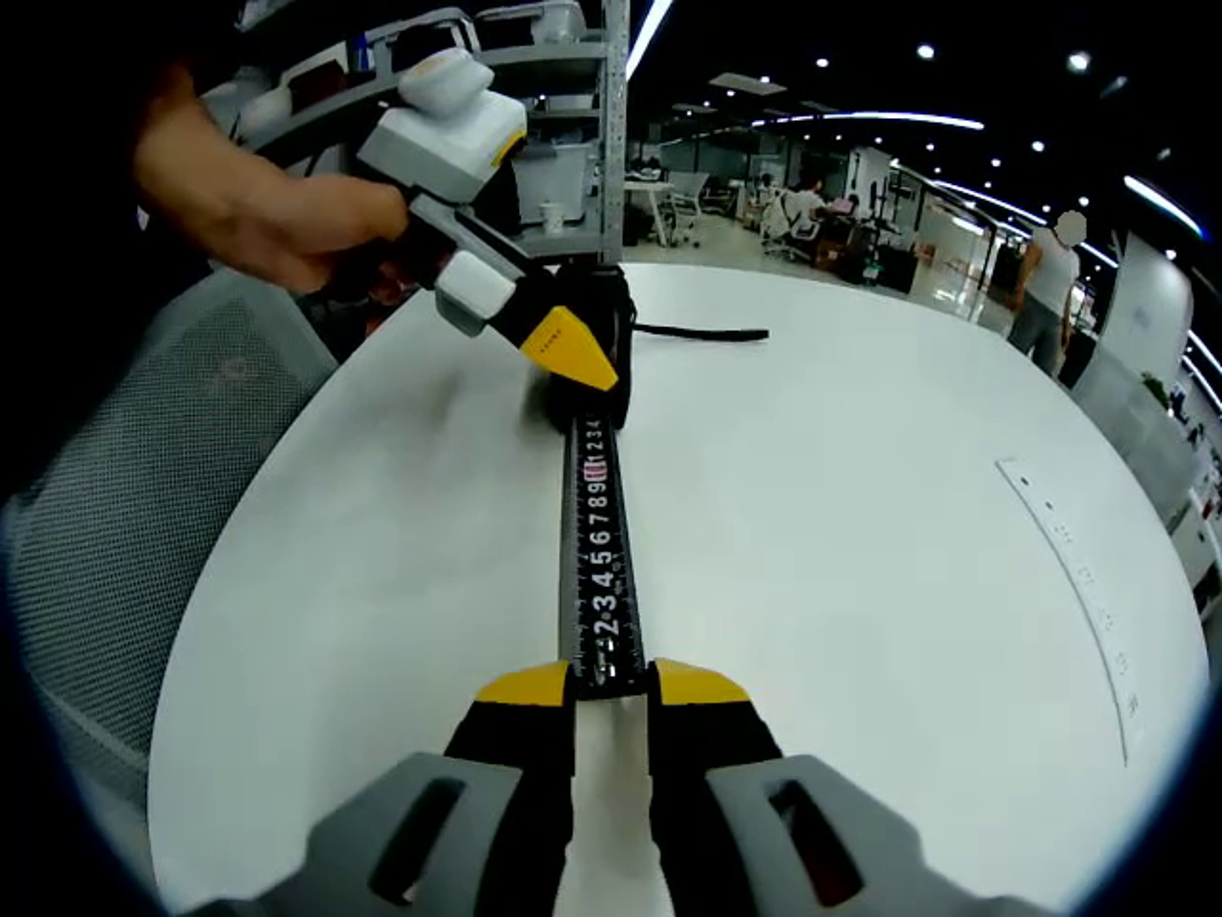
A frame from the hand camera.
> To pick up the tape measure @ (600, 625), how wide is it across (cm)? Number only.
2.5
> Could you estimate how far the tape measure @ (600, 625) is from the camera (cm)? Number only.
12.5
